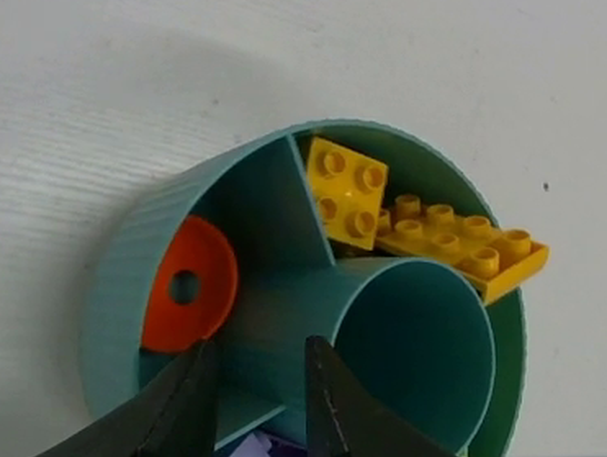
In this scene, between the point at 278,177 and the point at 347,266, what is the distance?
0.114ft

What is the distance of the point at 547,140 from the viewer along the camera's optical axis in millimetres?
400

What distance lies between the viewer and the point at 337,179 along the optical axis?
0.218 m

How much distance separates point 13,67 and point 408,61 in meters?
0.194

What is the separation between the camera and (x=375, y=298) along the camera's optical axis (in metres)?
0.224

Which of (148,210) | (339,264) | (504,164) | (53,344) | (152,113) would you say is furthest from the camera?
(504,164)

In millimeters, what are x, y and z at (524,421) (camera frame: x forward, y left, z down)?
(374, -129, 113)

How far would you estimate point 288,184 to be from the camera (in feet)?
0.650

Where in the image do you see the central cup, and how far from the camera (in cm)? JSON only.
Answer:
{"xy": [413, 346], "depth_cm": 22.0}

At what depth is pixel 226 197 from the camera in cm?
23.0

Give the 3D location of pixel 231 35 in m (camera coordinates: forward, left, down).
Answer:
(0.291, 0.032, -0.085)

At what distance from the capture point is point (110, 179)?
257 mm

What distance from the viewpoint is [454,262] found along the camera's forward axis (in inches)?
8.19

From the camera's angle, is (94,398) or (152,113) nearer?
(94,398)

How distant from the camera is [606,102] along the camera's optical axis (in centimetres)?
43.4

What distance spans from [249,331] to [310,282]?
0.028m

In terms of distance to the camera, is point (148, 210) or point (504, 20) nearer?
point (148, 210)

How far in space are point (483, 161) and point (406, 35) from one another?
0.082 metres
